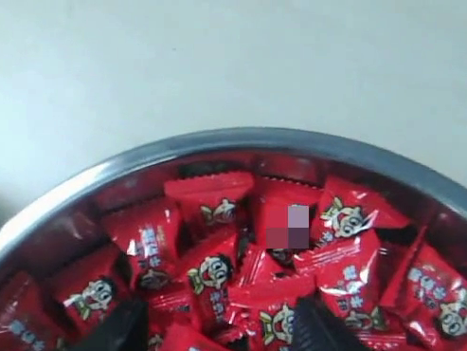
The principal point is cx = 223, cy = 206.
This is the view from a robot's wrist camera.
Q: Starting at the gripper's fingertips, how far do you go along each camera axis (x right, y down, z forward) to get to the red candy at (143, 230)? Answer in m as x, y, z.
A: (-0.028, -0.023, 0.048)
